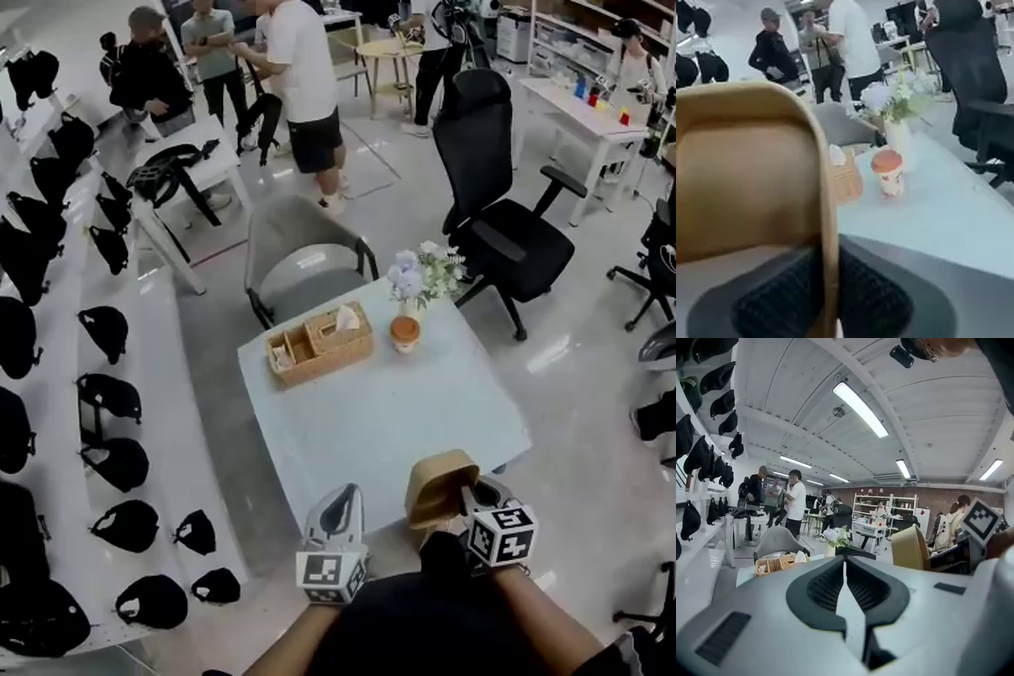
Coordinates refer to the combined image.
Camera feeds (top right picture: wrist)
Tell me the distance from the viewpoint to the point at [895, 181].
(A) 2.673 metres (B) 0.596 metres (C) 0.983 metres (D) 1.621 metres
B
Estimate the distance from the camera to the point at [860, 160].
(A) 0.851 metres (B) 1.312 metres
A
So how far away from us is the point at [910, 196] in this picture?
(A) 1.338 metres (B) 0.609 metres (C) 0.126 metres (D) 0.277 metres
B
